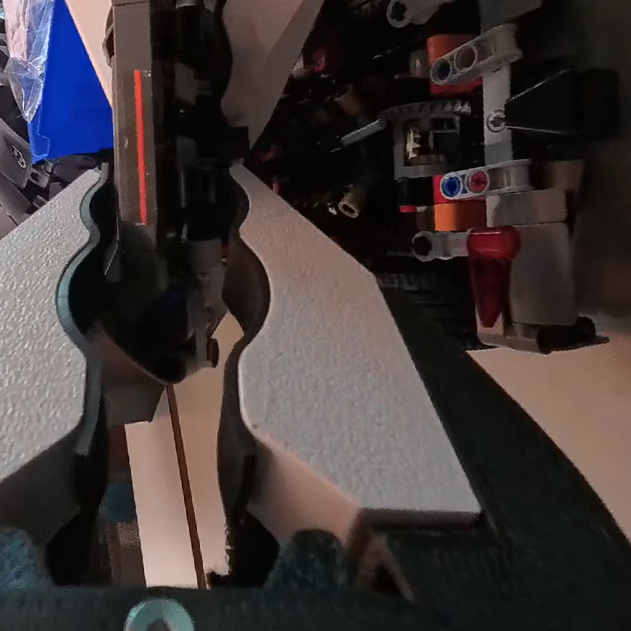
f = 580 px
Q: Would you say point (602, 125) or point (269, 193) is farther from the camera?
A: point (602, 125)
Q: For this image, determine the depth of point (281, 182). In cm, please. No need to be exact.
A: approximately 20 centimeters
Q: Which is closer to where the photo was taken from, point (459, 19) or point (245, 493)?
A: point (245, 493)
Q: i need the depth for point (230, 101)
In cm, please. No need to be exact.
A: approximately 14 centimeters
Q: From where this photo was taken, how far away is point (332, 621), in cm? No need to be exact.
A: approximately 6 centimeters
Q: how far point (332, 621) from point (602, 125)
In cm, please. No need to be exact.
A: approximately 13 centimeters
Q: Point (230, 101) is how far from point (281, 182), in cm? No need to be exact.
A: approximately 6 centimeters
